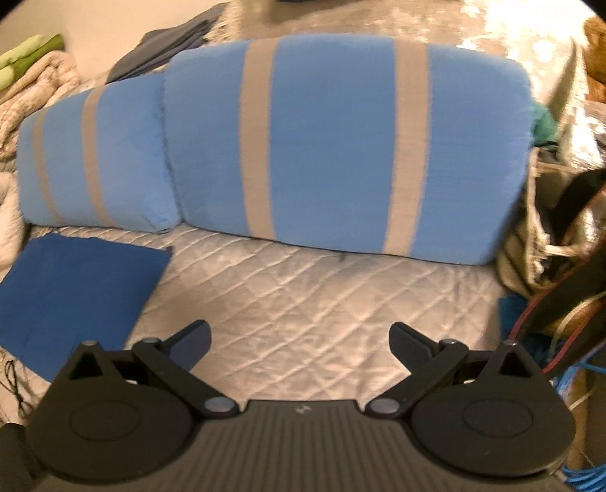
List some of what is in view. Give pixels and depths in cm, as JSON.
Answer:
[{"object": "quilted cover", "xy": [303, 288], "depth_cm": 45.4}, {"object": "fleece", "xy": [79, 288], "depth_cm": 40.0}]

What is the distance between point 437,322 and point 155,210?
540 mm

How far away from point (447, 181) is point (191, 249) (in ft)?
1.525

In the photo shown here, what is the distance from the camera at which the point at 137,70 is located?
436mm

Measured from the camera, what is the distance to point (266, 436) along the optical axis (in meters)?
0.050

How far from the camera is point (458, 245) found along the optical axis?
0.403 meters

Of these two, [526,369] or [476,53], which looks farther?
[476,53]

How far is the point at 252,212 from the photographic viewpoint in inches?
18.28

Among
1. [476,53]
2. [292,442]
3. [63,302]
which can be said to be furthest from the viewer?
[63,302]

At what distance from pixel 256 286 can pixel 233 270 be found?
5.8cm

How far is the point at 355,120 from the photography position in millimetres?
339

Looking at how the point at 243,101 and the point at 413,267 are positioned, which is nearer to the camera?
the point at 243,101

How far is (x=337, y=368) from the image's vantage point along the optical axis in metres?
0.365

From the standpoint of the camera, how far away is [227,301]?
0.460 m

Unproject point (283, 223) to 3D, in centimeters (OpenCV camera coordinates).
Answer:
(-2.7, -5.3, 46.4)

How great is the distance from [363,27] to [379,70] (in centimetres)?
13.4

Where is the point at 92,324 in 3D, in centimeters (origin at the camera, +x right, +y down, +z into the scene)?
(-34.0, 11.3, 36.1)

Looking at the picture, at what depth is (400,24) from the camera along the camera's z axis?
0.319 meters
